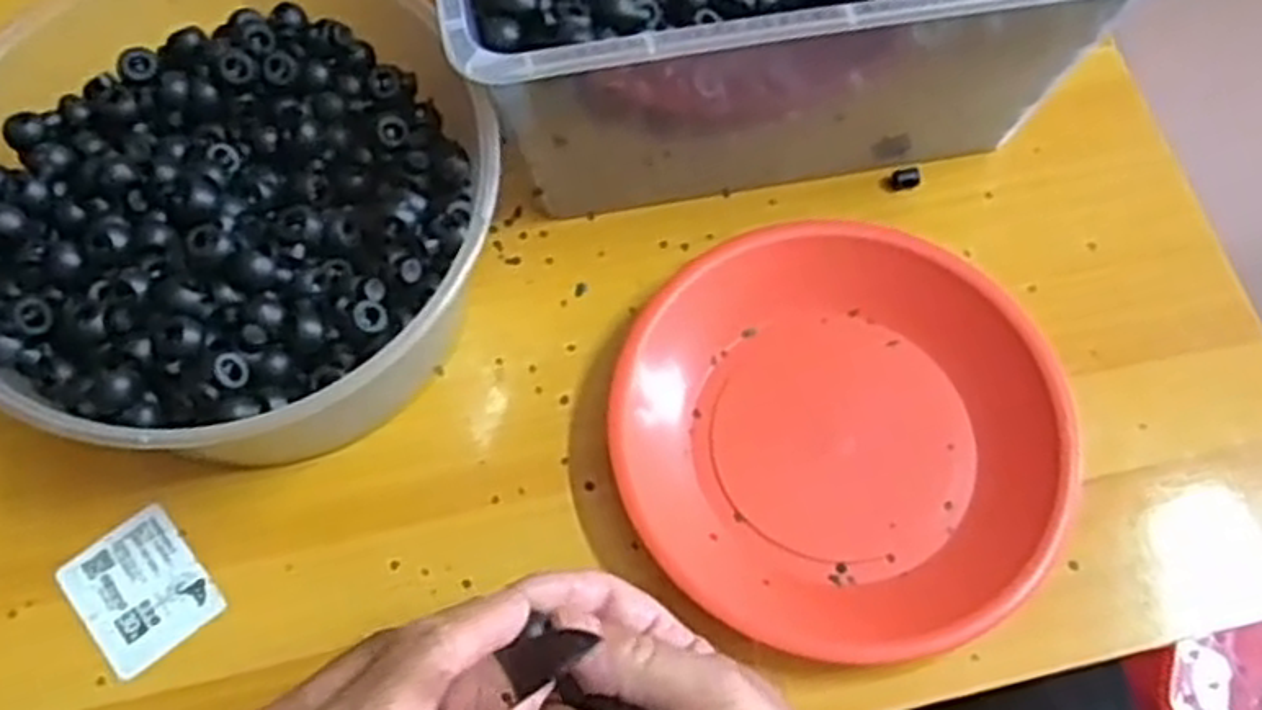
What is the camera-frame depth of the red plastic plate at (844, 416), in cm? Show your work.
Opposite edges: (608, 441), (1079, 441)
Physical span across the view ≈ 21.2 cm
Apparent span = 1079 - 608 = 471 px
Focal length ≈ 1090 px
Distance = focal length × physical span / apparent span = 1090 × 21.2 / 471 = 49.1 cm
